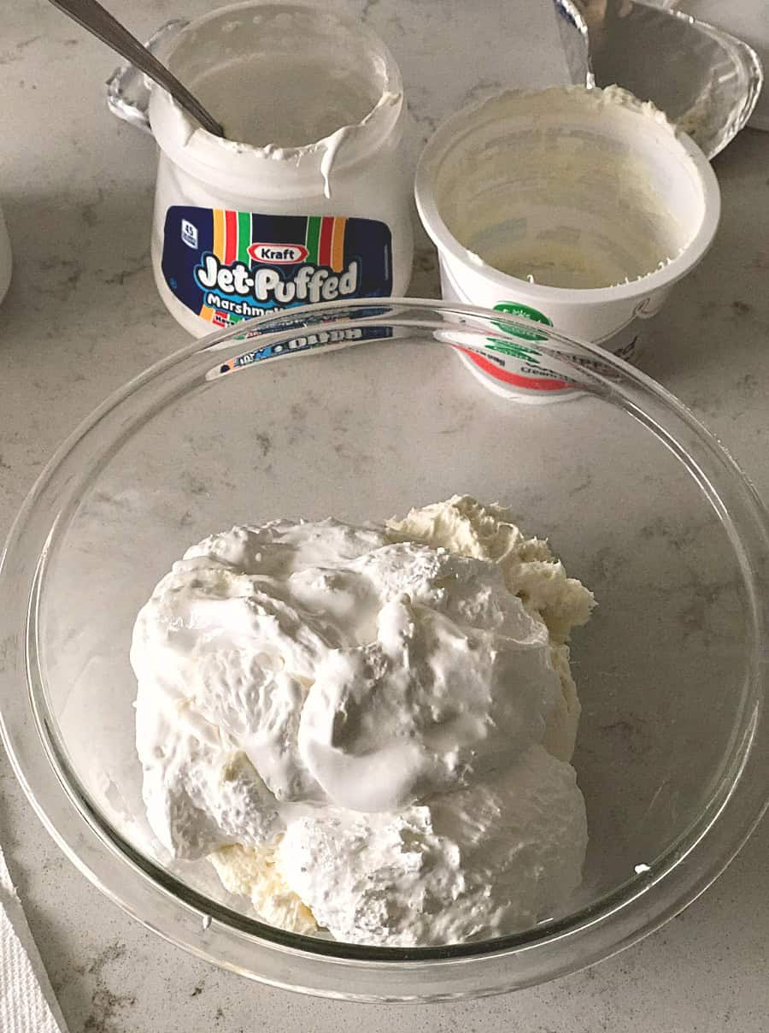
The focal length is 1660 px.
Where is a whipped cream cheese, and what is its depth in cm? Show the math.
Position in the image: (370, 722)
Endpoints: (140, 614), (584, 828)
Size in the image = sqrt((584 - 140)^2 + (828 - 614)^2) = 493 px
Actual size: about 14.9 cm
Depth = focal length * actual size / size in the image = 1660 * 14.9 / 493 = 50.2 cm
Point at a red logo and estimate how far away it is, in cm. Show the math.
Position in the image: (278, 253)
Endpoints: (249, 252), (308, 253)
Size in the image = sqrt((308 - 249)^2 + (253 - 252)^2) = 59 px
Actual size: about 2.2 cm
Depth = focal length * actual size / size in the image = 1660 * 2.2 / 59 = 61.9 cm
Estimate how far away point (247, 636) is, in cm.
50.5
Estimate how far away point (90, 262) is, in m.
0.672
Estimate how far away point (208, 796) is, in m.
0.503
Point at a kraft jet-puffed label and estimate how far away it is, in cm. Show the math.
Position in the image: (272, 262)
Endpoints: (162, 262), (391, 259)
Size in the image = sqrt((391 - 162)^2 + (262 - 259)^2) = 229 px
Actual size: about 8.5 cm
Depth = focal length * actual size / size in the image = 1660 * 8.5 / 229 = 61.6 cm
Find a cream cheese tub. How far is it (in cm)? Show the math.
Position in the image: (565, 220)
Endpoints: (462, 357), (670, 124)
Size in the image = sqrt((670 - 462)^2 + (357 - 124)^2) = 312 px
Actual size: about 11.9 cm
Depth = focal length * actual size / size in the image = 1660 * 11.9 / 312 = 63.3 cm
